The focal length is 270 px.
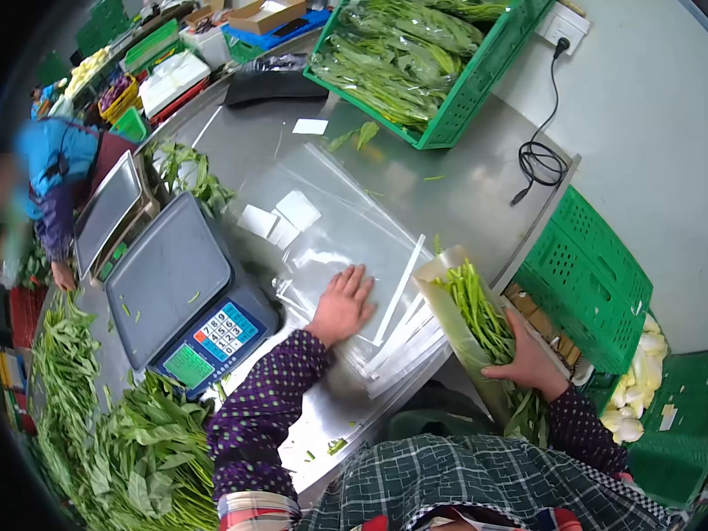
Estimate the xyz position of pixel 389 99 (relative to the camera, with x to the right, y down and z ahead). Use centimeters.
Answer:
(6.9, -36.7, 51.9)

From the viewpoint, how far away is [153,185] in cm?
64.8

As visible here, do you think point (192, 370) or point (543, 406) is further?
point (192, 370)

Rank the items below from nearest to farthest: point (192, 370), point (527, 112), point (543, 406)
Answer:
1. point (543, 406)
2. point (192, 370)
3. point (527, 112)

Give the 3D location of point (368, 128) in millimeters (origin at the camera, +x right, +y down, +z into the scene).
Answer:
(31, -369, 670)

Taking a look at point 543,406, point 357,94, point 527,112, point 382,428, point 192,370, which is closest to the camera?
point 543,406

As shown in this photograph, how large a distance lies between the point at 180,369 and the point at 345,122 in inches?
28.94

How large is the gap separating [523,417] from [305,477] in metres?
0.46

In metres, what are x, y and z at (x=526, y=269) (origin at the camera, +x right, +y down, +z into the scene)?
(0.488, 0.016, 0.663)

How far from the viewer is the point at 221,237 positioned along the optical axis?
52.6cm

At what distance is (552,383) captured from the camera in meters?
0.30

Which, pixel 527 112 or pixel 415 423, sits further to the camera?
pixel 527 112

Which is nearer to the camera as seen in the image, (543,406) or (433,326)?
(543,406)

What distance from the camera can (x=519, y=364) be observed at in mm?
345

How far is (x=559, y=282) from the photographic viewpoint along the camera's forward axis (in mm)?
629

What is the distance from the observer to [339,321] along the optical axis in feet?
1.53

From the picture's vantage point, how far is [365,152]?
65.9 centimetres

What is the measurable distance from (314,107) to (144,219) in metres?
0.58

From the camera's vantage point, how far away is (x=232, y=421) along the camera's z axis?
10.62 inches

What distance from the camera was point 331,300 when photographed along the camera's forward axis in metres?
0.49

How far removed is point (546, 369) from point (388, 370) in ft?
0.97

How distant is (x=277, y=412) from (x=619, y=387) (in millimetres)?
1204

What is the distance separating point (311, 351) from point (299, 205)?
13.35 inches
